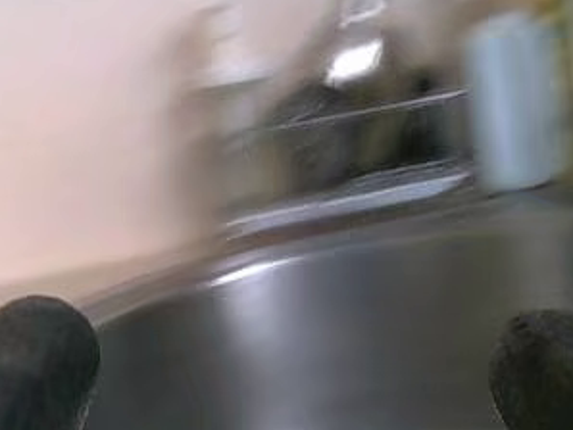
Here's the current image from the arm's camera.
Q1. How far from the surface at 356,162 is the surface at 245,333? Answer in a sentence.
A1. I get 15.5 cm.

Q2. Does the camera see the surface at 16,342 at a greater distance than the surface at 420,73? (Y/N)
A2. N

Q3. Tell me the distance from the viewpoint to the surface at 356,162. Answer in a sentence.
A3. It's about 59.2 cm away.

